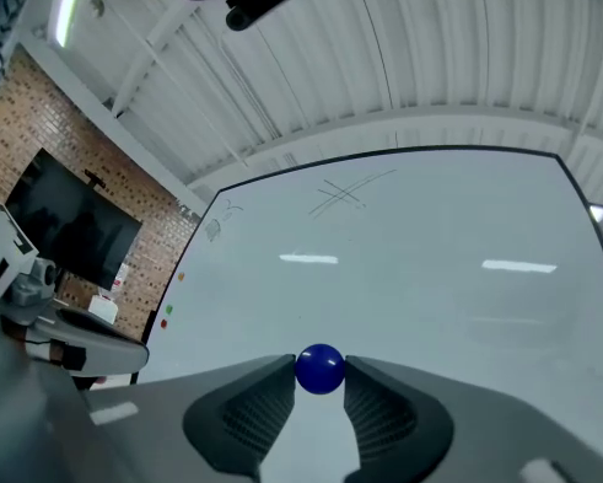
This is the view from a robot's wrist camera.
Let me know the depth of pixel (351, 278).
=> Somewhere near 295 mm.
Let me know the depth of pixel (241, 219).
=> Somewhere near 554 mm.
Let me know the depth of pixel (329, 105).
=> Somewhere near 1337 mm.
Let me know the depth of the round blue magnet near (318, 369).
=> Somewhere near 92 mm.
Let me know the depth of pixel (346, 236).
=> Somewhere near 348 mm.
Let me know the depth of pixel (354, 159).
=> Somewhere near 481 mm.
